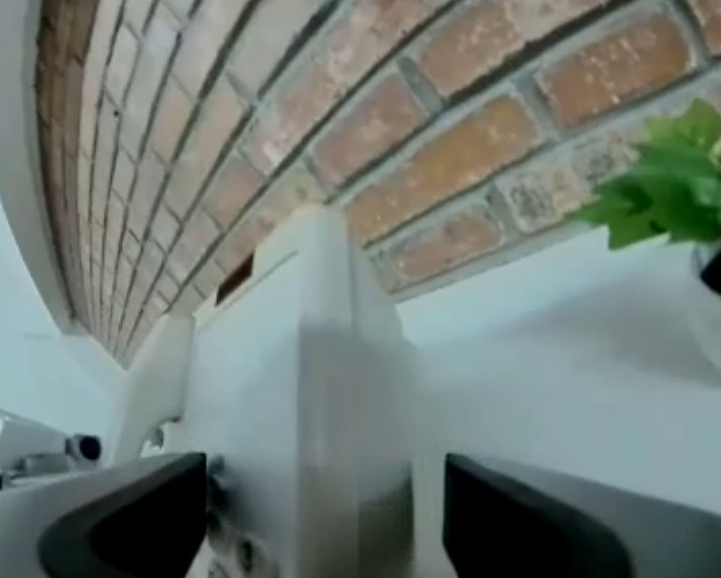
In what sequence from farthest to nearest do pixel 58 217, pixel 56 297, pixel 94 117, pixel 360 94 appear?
pixel 56 297, pixel 58 217, pixel 94 117, pixel 360 94

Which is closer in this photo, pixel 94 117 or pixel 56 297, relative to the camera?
pixel 94 117

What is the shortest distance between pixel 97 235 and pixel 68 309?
1246mm

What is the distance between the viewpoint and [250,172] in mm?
304

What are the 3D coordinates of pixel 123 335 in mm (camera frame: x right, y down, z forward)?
(-949, 183, 1023)

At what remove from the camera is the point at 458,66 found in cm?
18.2

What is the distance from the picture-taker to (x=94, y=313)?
1081 millimetres

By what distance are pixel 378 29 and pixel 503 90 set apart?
0.095 meters

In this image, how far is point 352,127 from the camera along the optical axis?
0.778 ft

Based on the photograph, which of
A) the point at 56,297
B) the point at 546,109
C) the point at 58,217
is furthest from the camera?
the point at 56,297

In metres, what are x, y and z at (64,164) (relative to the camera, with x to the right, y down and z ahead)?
(-0.620, -0.280, 0.464)

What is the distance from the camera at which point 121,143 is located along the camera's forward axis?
35.8cm

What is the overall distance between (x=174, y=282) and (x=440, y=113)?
53.5cm

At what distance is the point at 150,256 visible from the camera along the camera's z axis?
20.26 inches

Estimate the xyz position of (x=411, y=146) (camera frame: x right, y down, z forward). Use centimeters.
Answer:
(4.0, -11.0, 22.8)

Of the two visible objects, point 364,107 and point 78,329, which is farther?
point 78,329

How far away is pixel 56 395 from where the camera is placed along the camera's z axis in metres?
1.375

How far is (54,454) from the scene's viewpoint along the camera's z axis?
0.419 ft

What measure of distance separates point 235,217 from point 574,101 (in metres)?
0.347

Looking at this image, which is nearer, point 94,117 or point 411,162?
point 411,162

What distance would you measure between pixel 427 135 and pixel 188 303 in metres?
0.533

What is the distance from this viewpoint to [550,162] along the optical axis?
0.194 meters

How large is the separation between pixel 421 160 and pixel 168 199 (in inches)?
14.16
